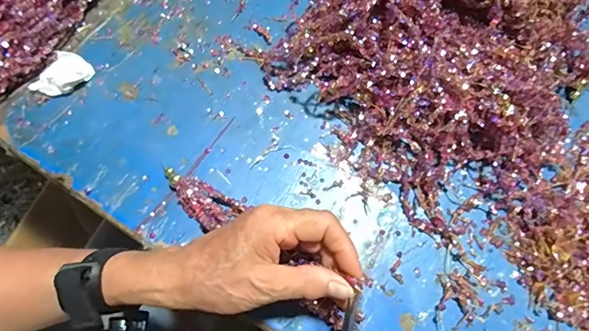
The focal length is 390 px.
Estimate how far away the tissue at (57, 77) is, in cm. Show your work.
Edge pixels: (80, 55), (46, 96)
True size ≈ 5.3 cm
Size in pixels = sqrt((80 - 46)^2 + (96 - 55)^2) = 53 px
Distance = focal length * true size / size in pixels = 390 * 5.3 / 53 = 39.0 cm
